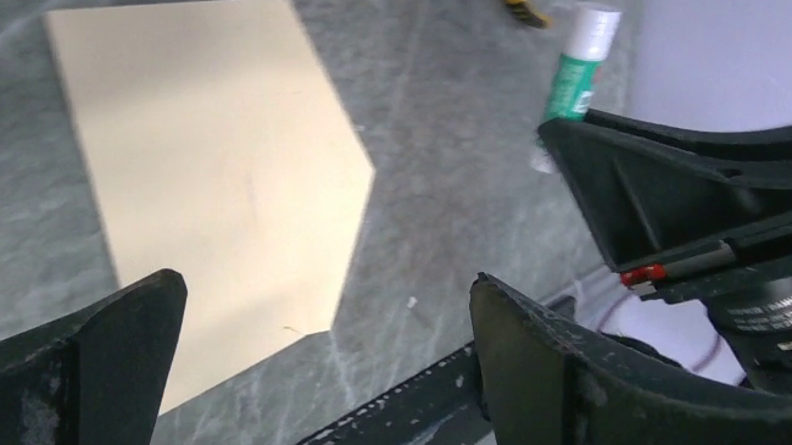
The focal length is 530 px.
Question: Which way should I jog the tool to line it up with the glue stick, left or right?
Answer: right

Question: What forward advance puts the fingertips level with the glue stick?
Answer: 13.6cm

